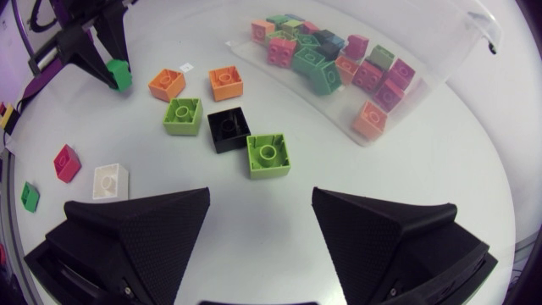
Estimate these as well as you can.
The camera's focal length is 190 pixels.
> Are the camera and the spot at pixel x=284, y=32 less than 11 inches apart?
yes
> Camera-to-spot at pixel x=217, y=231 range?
5.4 inches
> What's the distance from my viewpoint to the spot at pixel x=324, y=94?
7.2 inches
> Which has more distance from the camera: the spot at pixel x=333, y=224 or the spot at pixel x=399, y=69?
the spot at pixel x=399, y=69
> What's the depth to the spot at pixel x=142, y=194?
5.7 inches
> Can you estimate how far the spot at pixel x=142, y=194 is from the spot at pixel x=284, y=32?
7.9 inches
